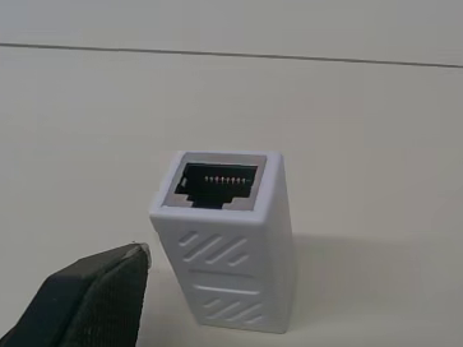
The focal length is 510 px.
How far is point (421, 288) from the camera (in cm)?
11.4
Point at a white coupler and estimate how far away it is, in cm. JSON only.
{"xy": [223, 240], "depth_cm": 9.1}
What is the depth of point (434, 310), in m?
0.111
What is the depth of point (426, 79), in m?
0.168
